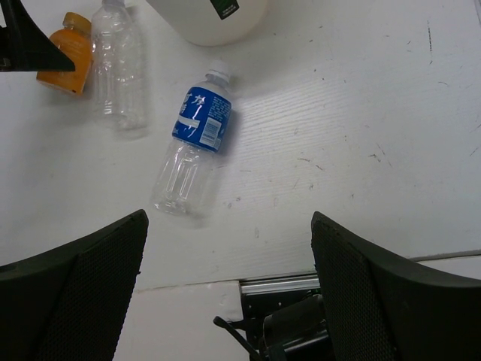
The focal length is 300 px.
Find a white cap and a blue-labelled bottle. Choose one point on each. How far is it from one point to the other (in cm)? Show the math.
White cap: pixel (219, 69), depth ≈ 37.8 cm
Blue-labelled bottle: pixel (199, 129), depth ≈ 36.1 cm
Difference across the image ≈ 8.4 cm
Depth difference = 37.8 - 36.1 = 1.7 cm
Total distance = √(difference across the image² + depth difference²) = √(8.4² + 1.7²) = 8.6 cm
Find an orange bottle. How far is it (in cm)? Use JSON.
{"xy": [72, 39], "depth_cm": 43.7}
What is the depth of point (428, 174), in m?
0.346
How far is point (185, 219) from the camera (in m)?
0.425
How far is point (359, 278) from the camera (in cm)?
8.6
